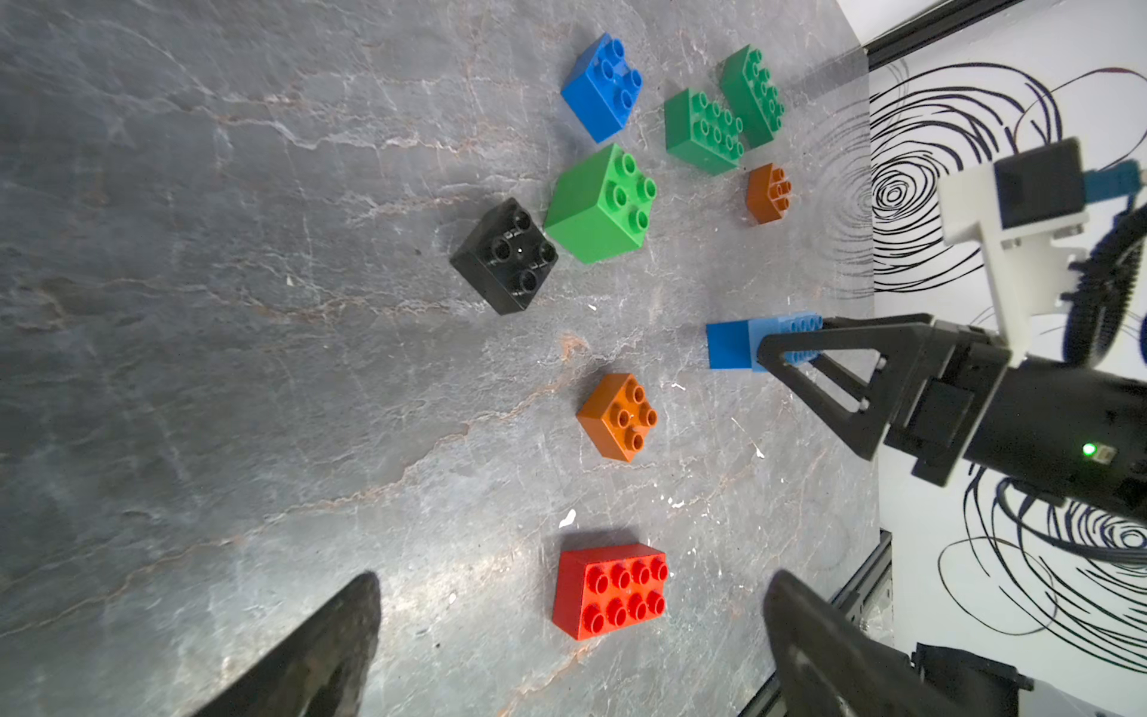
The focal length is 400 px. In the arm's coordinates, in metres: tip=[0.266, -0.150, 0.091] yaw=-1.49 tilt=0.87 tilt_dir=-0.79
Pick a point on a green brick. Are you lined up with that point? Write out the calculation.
Green brick: at (603, 195)
Spot straight below the gripper: (426, 508)
Error right in the image ≈ 0.058 m
Error up in the image ≈ 0.120 m
Image right, in the arm's axes = (cos(yaw), sin(yaw)) = (cos(-1.49), sin(-1.49)) = (0.081, -0.997)
Image up, in the arm's axes = (-sin(yaw), cos(yaw)) = (0.997, 0.081)
Move = error right × image right + error up × image up = 0.058 × (0.081, -0.997) + 0.120 × (0.997, 0.081) = (0.124, -0.048) m
New position = tip + move = (0.266, -0.150) + (0.124, -0.048) = (0.390, -0.198) m
Distance to move = √(0.124² + (-0.048)²) = 0.133 m
Lined up (within 0.02 m)? 0.133 ≥ 0.02, so no
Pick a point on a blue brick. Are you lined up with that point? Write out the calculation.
Blue brick: at (603, 85)
Spot straight below the gripper: (426, 508)
Error right in the image ≈ 0.077 m
Error up in the image ≈ 0.183 m
Image right, in the arm's axes = (cos(yaw), sin(yaw)) = (cos(-1.49), sin(-1.49)) = (0.081, -0.997)
Image up, in the arm's axes = (-sin(yaw), cos(yaw)) = (0.997, 0.081)
Move = error right × image right + error up × image up = 0.077 × (0.081, -0.997) + 0.183 × (0.997, 0.081) = (0.189, -0.062) m
New position = tip + move = (0.266, -0.150) + (0.189, -0.062) = (0.455, -0.212) m
Distance to move = √(0.189² + (-0.062)²) = 0.199 m
Lined up (within 0.02 m)? 0.199 ≥ 0.02, so no
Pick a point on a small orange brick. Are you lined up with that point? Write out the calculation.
Small orange brick: at (615, 416)
Spot straight below the gripper: (426, 508)
Error right in the image ≈ 0.084 m
Error up in the image ≈ 0.030 m
Image right, in the arm's axes = (cos(yaw), sin(yaw)) = (cos(-1.49), sin(-1.49)) = (0.081, -0.997)
Image up, in the arm's axes = (-sin(yaw), cos(yaw)) = (0.997, 0.081)
Move = error right × image right + error up × image up = 0.084 × (0.081, -0.997) + 0.030 × (0.997, 0.081) = (0.037, -0.081) m
New position = tip + move = (0.266, -0.150) + (0.037, -0.081) = (0.303, -0.231) m
Distance to move = √(0.037² + (-0.081)²) = 0.089 m
Lined up (within 0.02 m)? 0.089 ≥ 0.02, so no
